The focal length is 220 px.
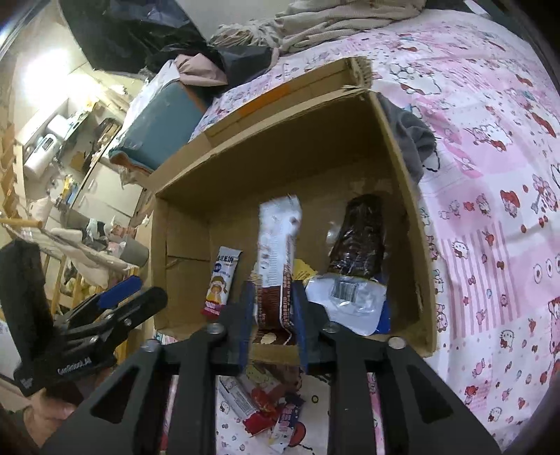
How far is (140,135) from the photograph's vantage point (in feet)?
1.580

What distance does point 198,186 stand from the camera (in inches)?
9.81

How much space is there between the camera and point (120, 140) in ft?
1.462

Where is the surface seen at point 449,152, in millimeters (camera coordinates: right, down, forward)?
(216, -97, 181)

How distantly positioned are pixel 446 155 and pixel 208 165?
278 millimetres

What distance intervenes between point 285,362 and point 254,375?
0.106m

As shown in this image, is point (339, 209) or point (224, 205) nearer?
point (339, 209)

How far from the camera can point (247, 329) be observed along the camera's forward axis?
0.080 m

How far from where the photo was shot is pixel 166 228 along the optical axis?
0.873 ft

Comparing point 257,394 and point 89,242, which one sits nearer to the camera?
point 257,394

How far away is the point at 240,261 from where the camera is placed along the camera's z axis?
0.286 meters

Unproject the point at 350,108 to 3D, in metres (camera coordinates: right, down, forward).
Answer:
(0.062, -0.097, 0.140)

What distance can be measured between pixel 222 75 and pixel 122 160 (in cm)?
59.8

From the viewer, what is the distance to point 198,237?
0.313 meters

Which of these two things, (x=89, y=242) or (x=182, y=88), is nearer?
(x=182, y=88)

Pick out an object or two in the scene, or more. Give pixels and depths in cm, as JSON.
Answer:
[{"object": "dark chocolate bar", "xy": [361, 242], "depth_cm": 18.2}, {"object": "grey cloth", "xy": [413, 140], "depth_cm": 19.6}, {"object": "box", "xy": [280, 158], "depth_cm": 20.9}]

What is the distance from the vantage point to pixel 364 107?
13.6 cm

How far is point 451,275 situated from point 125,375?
0.243 meters
